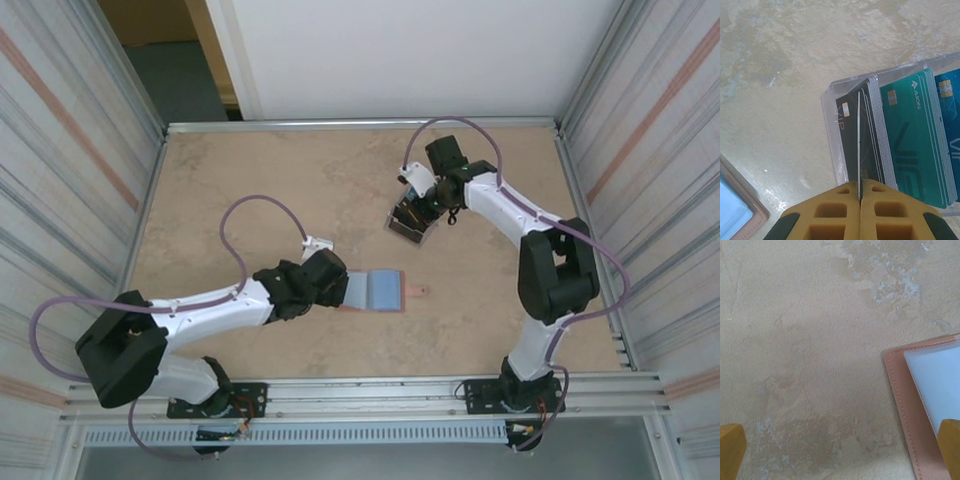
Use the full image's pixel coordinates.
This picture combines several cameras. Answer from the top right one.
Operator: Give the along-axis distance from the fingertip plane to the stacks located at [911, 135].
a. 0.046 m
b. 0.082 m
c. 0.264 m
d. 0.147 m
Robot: a.
